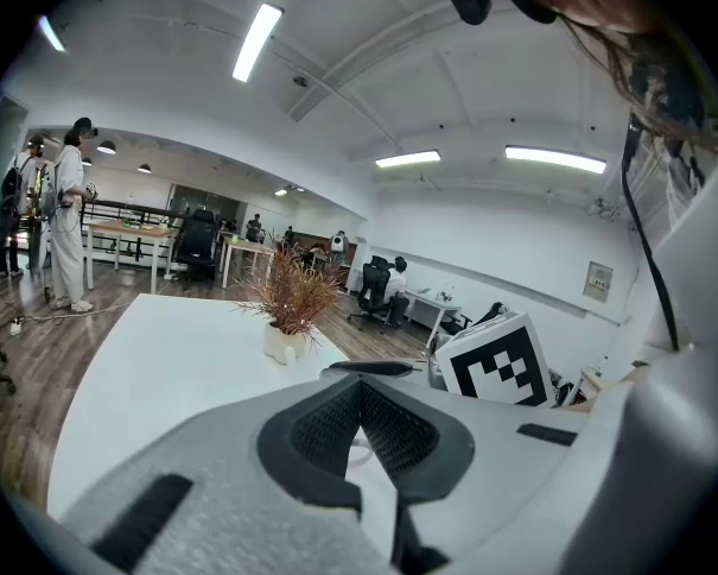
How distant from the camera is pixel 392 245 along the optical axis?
420.2 cm

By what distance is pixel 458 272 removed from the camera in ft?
10.555

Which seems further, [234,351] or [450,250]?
[450,250]

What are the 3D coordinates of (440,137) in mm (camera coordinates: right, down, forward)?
(1300, -2385, 2208)

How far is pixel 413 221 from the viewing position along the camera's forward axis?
3.852 meters

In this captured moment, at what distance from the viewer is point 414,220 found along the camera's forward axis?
383.1 cm

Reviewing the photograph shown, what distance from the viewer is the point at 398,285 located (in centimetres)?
293.0

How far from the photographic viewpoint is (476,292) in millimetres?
2966

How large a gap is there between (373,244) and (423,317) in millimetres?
2232

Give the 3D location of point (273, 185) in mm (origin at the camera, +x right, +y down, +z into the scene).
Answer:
(-2567, -3062, 4679)

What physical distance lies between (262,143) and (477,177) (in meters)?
3.985

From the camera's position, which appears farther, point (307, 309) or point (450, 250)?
point (450, 250)

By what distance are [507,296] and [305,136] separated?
15.991 feet

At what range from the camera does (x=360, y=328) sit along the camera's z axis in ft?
9.273

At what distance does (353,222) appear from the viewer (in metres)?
4.897

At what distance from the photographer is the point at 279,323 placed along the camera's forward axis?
0.335 meters

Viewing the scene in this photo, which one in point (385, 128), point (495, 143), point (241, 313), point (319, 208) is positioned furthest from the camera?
point (319, 208)

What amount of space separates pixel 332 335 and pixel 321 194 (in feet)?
9.811

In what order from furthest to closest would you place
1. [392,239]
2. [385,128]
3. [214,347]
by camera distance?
[392,239]
[385,128]
[214,347]

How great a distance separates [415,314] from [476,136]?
344.3cm

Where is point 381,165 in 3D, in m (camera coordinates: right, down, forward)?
(0.405, -2.179, 2.839)

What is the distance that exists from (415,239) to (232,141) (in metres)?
4.038

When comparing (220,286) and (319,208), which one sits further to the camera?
(319,208)
